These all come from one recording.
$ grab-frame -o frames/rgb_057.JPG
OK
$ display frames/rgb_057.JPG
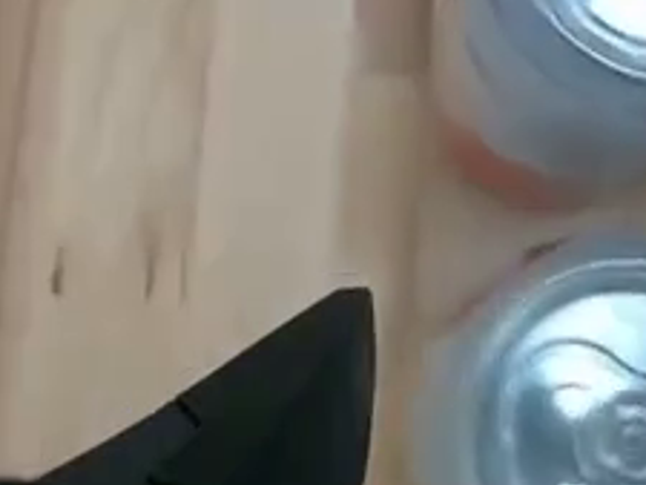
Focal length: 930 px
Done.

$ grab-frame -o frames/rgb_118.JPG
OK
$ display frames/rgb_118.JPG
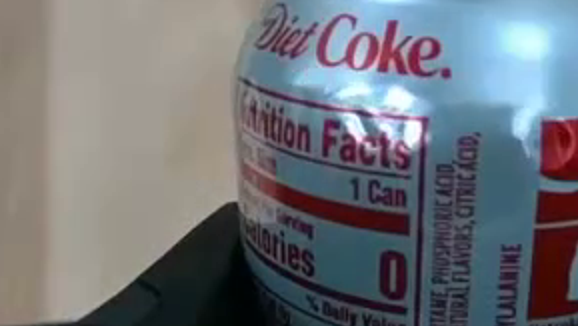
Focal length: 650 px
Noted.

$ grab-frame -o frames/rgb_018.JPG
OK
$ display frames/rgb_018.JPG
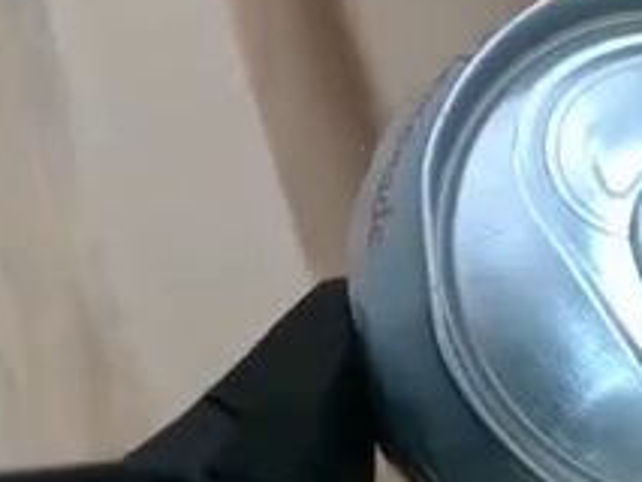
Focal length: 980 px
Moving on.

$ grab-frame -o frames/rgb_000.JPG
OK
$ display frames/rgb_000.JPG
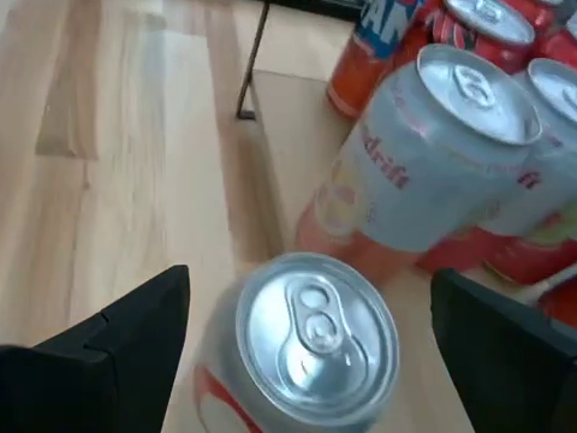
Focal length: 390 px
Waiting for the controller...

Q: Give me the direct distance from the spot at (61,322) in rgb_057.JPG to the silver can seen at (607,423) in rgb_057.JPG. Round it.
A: 21 cm
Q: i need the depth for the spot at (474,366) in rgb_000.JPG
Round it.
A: 9 cm
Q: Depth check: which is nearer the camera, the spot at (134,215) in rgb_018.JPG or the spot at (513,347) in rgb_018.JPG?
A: the spot at (513,347) in rgb_018.JPG
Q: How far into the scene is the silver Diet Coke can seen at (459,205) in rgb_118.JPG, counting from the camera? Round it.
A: 6 cm
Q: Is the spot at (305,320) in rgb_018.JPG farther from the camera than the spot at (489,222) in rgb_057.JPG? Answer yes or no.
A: no
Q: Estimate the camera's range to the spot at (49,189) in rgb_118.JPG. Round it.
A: 27 cm
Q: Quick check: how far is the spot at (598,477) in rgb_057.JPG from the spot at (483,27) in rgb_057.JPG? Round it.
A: 8 cm
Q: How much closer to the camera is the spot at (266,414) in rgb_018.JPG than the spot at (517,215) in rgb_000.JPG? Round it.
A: 12 cm
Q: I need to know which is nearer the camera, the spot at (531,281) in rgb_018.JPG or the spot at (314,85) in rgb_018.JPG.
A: the spot at (531,281) in rgb_018.JPG
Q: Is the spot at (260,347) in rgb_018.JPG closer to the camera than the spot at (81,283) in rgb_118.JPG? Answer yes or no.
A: yes
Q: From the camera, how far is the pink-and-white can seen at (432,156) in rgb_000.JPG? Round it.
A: 14 cm
